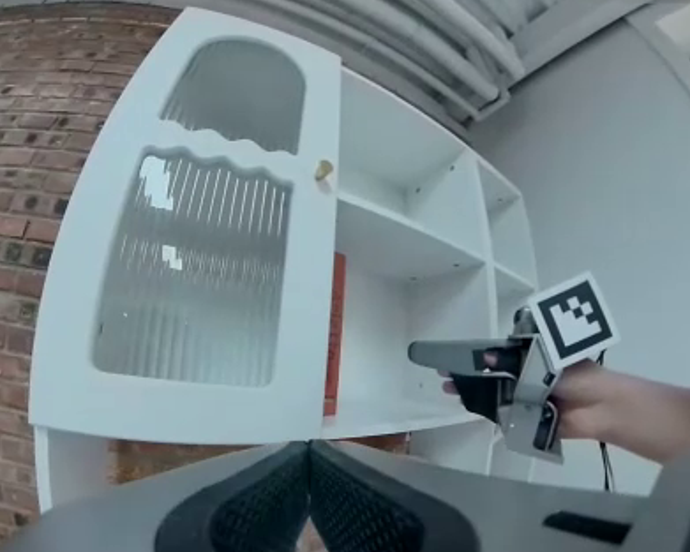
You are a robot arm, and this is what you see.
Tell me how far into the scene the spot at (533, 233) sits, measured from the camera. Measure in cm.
110.4 cm

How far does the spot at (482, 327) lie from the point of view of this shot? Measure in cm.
53.7 cm

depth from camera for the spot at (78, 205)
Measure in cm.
19.1 cm

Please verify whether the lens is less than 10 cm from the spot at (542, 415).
no

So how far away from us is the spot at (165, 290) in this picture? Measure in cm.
22.9 cm

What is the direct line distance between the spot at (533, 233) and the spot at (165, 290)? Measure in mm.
1365 mm

